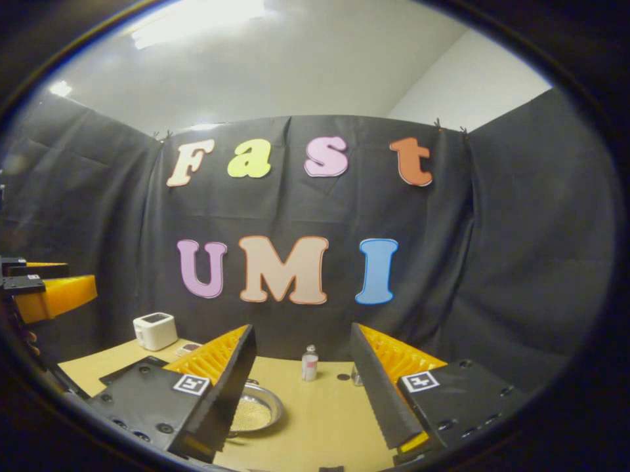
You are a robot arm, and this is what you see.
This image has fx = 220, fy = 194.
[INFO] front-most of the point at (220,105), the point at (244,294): the point at (244,294)
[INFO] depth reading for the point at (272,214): 84.3 centimeters
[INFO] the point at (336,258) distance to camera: 81.9 centimeters
